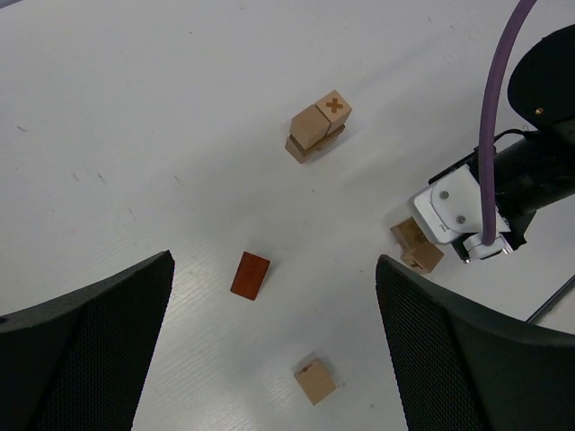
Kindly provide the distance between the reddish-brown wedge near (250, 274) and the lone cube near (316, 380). About 12.8 cm.
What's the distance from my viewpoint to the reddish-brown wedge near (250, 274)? About 37.7 cm.
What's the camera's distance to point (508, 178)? About 27.6 cm.
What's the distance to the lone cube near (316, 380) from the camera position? About 35.6 cm.
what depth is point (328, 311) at About 40.1 cm.
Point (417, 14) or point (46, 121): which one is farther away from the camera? Point (417, 14).
